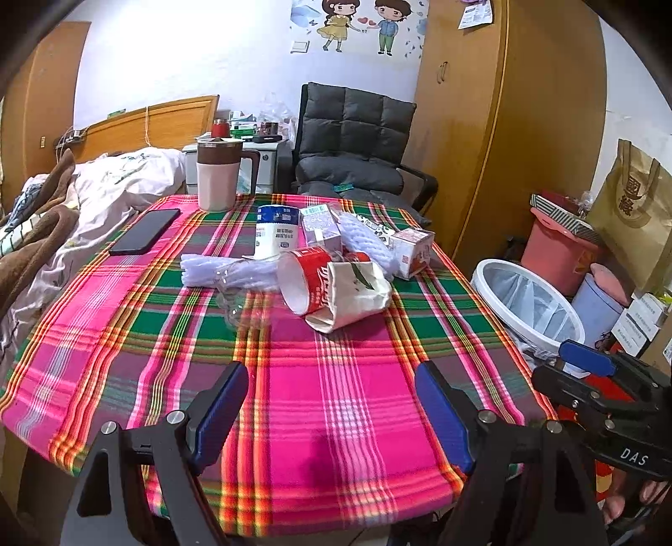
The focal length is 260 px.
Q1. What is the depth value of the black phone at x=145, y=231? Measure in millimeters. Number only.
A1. 334

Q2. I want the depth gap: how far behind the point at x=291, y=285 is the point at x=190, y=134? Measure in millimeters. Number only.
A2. 799

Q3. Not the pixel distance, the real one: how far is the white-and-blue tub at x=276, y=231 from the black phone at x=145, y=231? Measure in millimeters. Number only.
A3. 260

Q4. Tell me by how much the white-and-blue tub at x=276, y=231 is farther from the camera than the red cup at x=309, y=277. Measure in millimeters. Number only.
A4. 56

